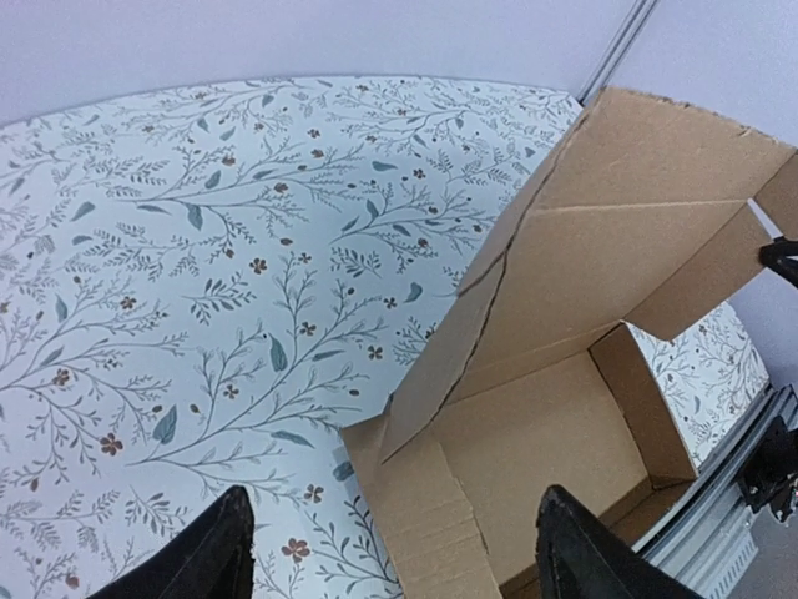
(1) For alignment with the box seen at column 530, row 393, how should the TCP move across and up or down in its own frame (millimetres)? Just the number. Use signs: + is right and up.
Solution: [130, -165]
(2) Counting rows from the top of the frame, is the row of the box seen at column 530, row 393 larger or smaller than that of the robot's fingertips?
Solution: Smaller.
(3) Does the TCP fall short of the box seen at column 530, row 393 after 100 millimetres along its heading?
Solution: Yes.
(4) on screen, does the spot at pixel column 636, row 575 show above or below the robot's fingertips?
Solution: Below.
